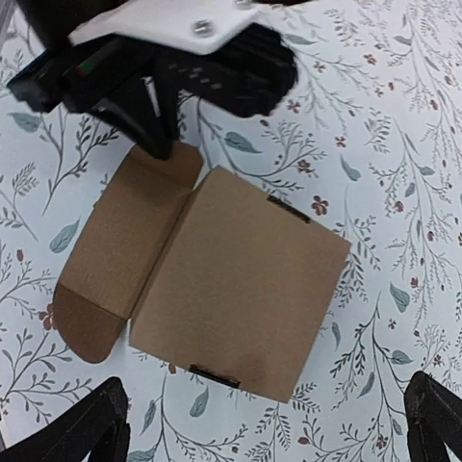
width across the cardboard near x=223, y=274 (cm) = 11
